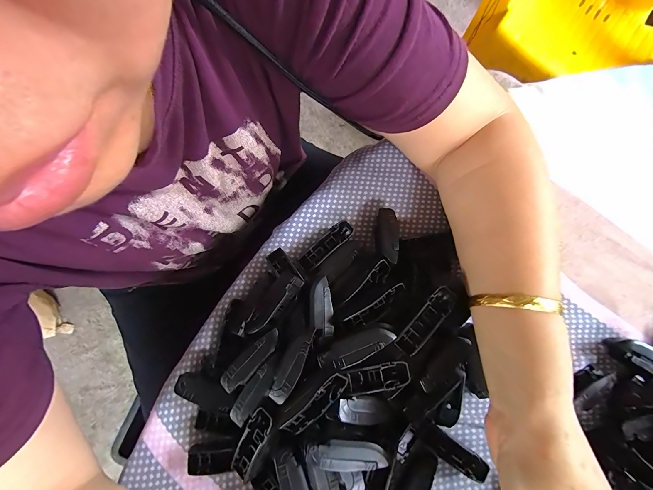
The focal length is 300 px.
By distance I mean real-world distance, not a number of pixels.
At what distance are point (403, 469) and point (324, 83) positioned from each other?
28.4cm

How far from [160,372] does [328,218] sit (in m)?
0.398

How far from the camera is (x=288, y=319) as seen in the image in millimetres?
227

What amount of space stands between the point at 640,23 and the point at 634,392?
4.029ft

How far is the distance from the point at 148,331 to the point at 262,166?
1.260ft

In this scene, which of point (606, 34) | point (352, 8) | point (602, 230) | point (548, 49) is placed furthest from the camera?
point (548, 49)

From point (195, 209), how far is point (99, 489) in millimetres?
218

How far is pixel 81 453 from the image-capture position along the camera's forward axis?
0.215m

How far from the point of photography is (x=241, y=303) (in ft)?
0.793

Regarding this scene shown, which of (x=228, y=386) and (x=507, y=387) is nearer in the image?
(x=507, y=387)

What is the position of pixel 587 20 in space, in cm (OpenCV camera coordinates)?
(81.6, -70.3, 92.4)

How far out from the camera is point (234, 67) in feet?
0.642

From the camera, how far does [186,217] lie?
266mm

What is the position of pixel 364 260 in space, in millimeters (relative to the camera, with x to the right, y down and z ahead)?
(34, 14, 262)

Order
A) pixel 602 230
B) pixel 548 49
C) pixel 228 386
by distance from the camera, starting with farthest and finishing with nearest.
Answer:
pixel 548 49, pixel 602 230, pixel 228 386

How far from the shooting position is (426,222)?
273mm

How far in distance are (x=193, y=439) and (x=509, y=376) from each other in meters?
0.233

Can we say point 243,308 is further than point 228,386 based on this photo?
Yes

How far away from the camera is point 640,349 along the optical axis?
9.35 inches

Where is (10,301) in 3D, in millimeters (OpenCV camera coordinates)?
(-196, 35, 183)

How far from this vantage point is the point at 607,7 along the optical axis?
920 mm

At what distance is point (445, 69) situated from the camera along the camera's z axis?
7.74 inches

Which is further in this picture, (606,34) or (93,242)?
(606,34)
